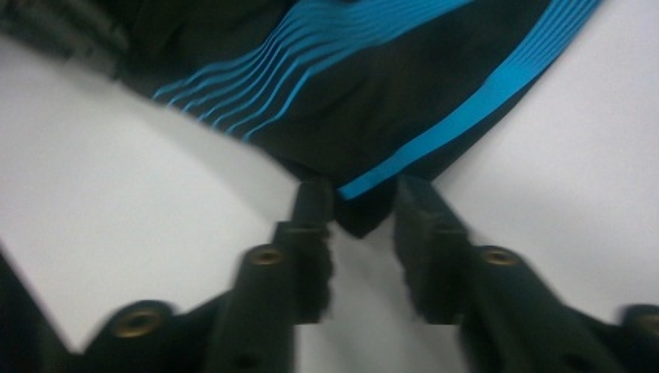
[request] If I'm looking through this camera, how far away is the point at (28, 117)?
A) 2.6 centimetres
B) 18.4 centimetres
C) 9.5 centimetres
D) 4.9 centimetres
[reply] B)
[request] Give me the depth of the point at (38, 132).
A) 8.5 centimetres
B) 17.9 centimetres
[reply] B)
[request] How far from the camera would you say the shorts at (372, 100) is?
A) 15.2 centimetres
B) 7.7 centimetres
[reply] A)
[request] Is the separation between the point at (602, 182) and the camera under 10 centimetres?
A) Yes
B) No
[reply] B)
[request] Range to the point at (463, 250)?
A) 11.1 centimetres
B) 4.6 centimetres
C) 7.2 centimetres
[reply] C)
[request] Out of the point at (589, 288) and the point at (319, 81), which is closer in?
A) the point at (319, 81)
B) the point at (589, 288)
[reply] B)
